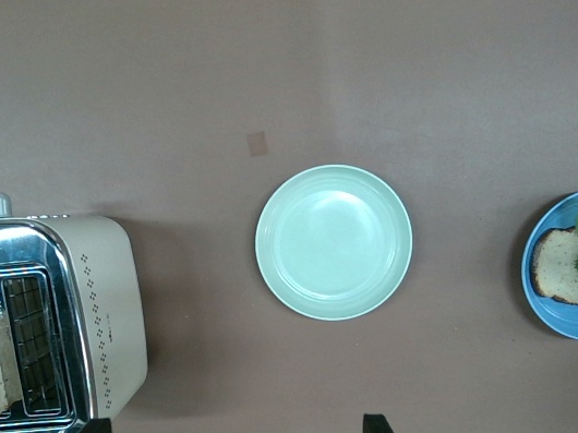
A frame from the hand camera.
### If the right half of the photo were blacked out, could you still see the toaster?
yes

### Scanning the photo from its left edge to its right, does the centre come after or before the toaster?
after

